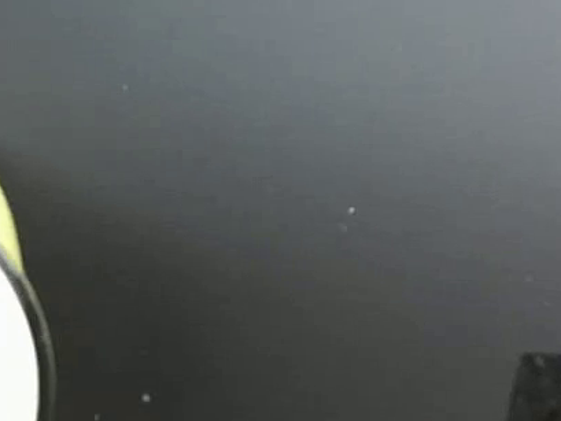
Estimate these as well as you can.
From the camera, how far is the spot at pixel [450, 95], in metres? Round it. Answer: 0.27 m.
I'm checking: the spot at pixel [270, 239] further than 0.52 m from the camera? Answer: no
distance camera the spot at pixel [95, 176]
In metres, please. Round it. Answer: Looks like 0.26 m.
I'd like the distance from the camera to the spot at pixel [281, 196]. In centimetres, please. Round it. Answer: 27 cm, roughly.
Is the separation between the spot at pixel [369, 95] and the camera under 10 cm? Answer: no
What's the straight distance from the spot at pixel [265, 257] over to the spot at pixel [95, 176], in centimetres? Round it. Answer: Estimated: 5 cm.
